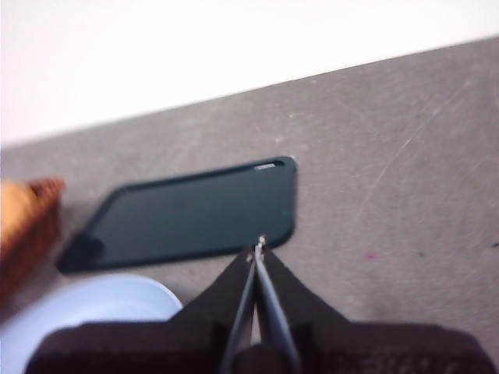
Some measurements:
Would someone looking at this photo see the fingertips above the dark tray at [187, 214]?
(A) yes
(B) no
(B) no
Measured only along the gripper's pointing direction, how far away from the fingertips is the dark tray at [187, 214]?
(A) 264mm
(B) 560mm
(A) 264mm
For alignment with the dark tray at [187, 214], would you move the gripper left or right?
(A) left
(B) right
(A) left
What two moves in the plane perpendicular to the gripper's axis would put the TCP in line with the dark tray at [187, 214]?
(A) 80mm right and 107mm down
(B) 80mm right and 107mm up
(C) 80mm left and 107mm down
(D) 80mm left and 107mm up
(C) 80mm left and 107mm down
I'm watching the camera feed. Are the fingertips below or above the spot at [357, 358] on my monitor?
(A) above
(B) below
(A) above
